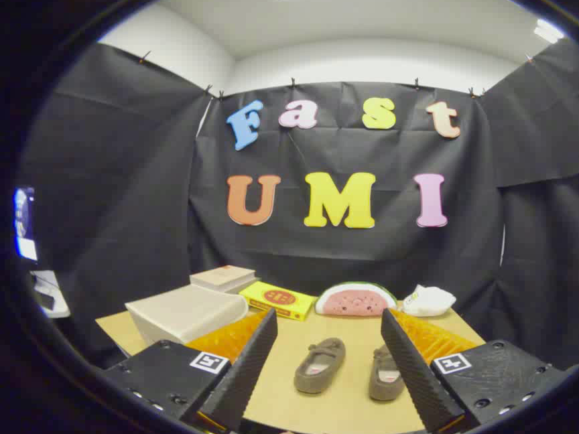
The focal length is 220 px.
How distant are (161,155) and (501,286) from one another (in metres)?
2.077

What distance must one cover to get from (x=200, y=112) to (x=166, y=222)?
0.898m

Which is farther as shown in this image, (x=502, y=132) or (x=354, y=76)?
(x=354, y=76)

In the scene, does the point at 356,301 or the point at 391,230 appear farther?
the point at 391,230

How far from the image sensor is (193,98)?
3.972 feet

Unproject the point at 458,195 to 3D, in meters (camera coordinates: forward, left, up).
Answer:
(0.884, -0.877, 0.131)

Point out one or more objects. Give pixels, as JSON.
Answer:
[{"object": "worktop", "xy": [332, 408]}, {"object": "storage box", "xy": [187, 313]}]

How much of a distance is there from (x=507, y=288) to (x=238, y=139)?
5.936 feet

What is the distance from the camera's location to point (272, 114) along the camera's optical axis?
1.226m

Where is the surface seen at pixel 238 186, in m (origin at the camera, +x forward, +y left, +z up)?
(1.232, 0.305, 0.199)

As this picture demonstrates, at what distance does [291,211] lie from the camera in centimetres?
113.3

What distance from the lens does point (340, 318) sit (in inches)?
27.24

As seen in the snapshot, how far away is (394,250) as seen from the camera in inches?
38.03

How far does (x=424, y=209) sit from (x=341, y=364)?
91.1 cm

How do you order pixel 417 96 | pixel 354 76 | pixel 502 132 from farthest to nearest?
1. pixel 354 76
2. pixel 417 96
3. pixel 502 132

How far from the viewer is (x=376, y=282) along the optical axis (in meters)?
0.984

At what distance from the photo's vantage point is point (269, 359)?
428 millimetres

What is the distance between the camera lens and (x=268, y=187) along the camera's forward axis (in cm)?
118.1
